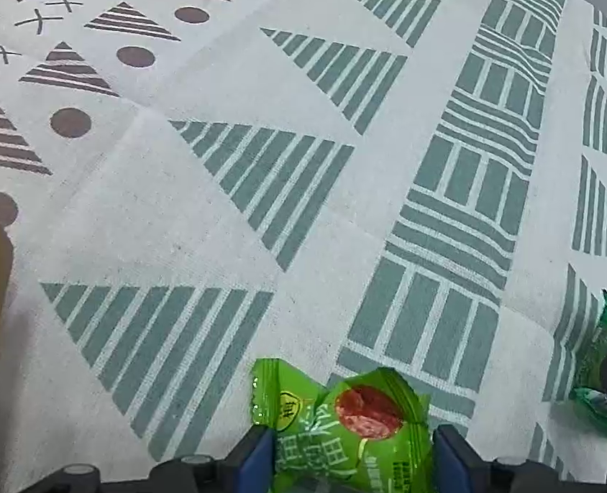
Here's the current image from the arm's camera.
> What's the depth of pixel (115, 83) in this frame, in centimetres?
20.4 centimetres
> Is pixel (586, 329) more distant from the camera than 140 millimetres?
yes
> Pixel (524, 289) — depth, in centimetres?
20.7 centimetres
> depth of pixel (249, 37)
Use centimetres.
23.8 centimetres
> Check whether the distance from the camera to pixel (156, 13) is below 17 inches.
yes
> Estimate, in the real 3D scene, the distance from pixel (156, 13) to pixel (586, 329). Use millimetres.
244 millimetres
